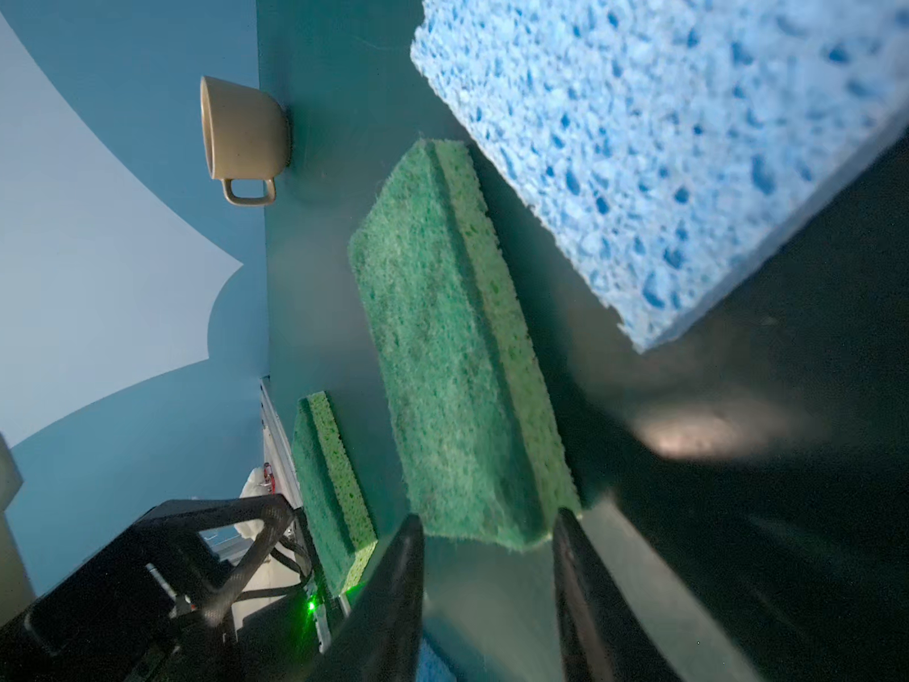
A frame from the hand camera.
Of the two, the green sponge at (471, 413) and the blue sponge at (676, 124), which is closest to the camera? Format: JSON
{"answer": "blue sponge"}

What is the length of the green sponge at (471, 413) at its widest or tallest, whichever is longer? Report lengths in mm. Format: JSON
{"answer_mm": 115}

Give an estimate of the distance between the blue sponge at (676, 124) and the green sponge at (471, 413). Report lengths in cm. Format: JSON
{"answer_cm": 8.1}

